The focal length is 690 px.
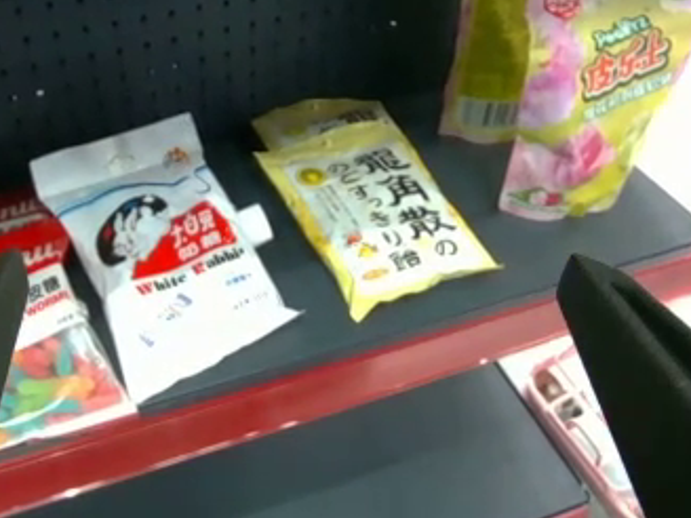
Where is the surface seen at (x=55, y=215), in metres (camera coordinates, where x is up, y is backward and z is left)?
(0.034, -0.522, 0.230)

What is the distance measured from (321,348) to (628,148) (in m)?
0.31

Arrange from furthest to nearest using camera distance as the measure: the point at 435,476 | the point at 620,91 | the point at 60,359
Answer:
1. the point at 435,476
2. the point at 620,91
3. the point at 60,359

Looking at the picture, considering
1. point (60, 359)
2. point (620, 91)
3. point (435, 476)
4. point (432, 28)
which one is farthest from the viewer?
point (435, 476)

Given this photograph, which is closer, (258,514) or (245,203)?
(245,203)

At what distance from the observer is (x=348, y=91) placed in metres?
0.71

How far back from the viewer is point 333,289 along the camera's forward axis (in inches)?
21.28

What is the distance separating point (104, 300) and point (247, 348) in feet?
0.36

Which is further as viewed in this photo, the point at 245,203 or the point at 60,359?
the point at 245,203

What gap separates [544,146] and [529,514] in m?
0.48

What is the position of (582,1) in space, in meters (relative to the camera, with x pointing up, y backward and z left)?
(0.186, -0.547, -0.167)

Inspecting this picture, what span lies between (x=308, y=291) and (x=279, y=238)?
0.199 feet

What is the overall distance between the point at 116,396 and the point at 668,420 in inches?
15.81

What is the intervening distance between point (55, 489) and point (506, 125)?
50.8 cm

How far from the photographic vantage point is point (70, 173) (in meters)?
0.52

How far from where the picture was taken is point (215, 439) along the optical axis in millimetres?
475

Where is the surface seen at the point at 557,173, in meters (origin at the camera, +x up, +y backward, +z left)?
(0.067, -0.601, -0.168)

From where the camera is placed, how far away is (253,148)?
2.146 ft

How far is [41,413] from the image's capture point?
1.391ft

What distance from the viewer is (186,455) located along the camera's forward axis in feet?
1.53

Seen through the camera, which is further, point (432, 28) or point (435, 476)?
point (435, 476)

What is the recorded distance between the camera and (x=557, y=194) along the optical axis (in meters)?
0.62

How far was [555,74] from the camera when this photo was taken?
0.55 metres
